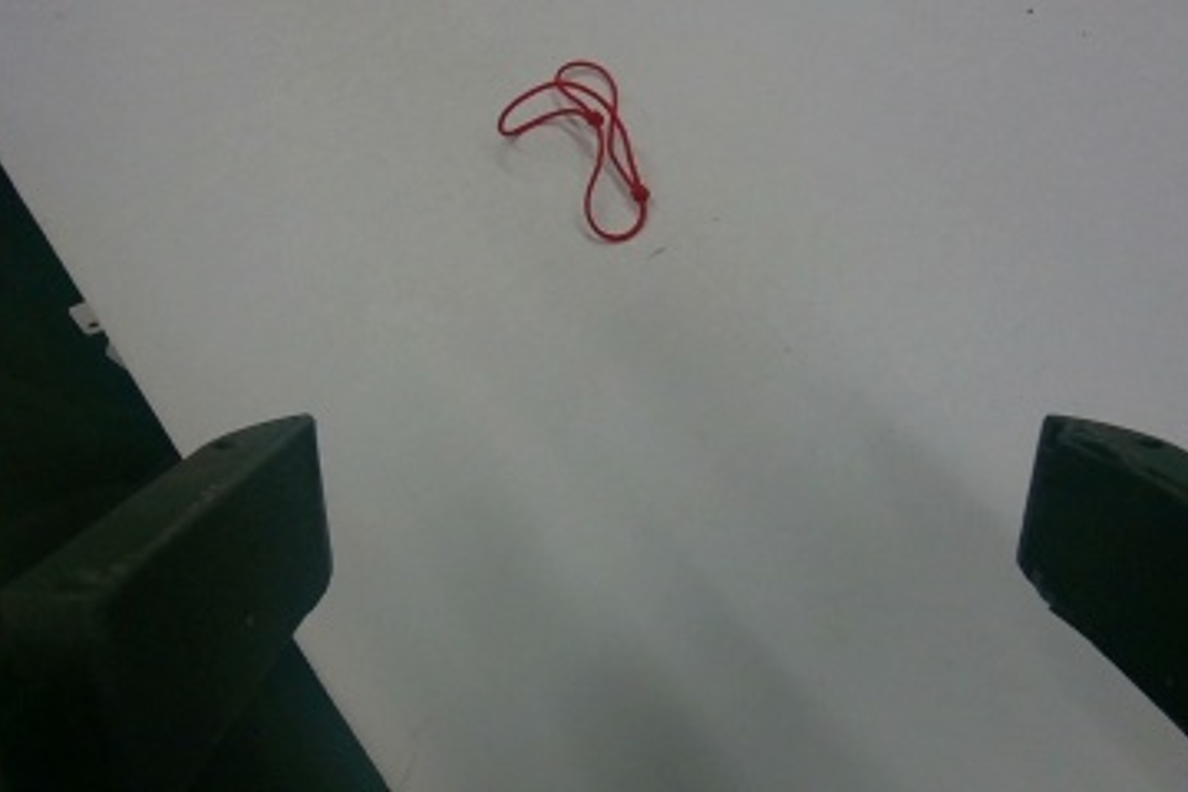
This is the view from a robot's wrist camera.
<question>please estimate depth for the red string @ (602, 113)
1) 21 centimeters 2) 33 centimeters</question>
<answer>1)</answer>
